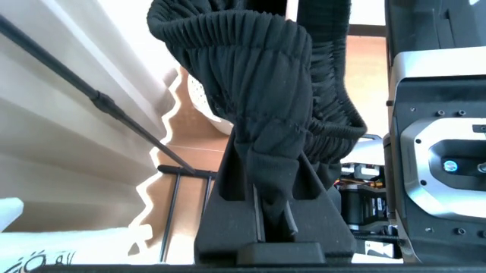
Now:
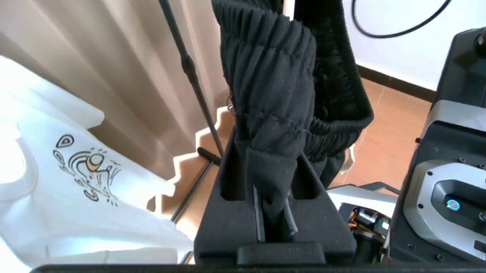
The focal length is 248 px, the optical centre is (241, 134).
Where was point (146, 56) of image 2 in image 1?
[46, 103]
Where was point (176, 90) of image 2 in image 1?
[106, 120]
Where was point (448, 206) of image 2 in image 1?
[446, 170]
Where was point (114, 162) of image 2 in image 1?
[61, 251]
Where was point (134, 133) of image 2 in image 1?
[77, 192]
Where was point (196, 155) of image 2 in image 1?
[159, 174]
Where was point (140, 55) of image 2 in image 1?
[36, 107]
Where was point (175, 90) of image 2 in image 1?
[104, 121]
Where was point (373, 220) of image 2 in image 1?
[352, 169]
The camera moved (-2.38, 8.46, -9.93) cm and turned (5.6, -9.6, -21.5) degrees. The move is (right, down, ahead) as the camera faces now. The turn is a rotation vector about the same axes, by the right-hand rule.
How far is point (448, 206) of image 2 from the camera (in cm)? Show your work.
Match in image 1: (446, 170)
Lens distortion: small
Without the rotation = (446, 170) rotated by (-5.6, 9.6, 21.5) degrees = (497, 301)
Disparity in y = 301 - 206 = 95 px
Pixels from centre = 301 - 134 = 167 px
Depth = (focal length * move down - pixels from centre * move ahead) / disparity = (248 * 8.46 - 167 * (-9.93)) / 95 = (2098.08 - (-1658.31)) / 95 = 3756.39 / 95 = 39.5 cm
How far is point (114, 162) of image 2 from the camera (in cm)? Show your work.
Match in image 1: (61, 251)
Lens distortion: small
Without the rotation = (61, 251) rotated by (-5.6, 9.6, 21.5) degrees = (81, 204)
Disparity in y = 204 - 162 = 42 px
Pixels from centre = 204 - 134 = 70 px
Depth = (focal length * move down - pixels from centre * move ahead) / disparity = (248 * 8.46 - 70 * (-9.93)) / 42 = (2098.08 - (-695.1)) / 42 = 2793.18 / 42 = 66.5 cm
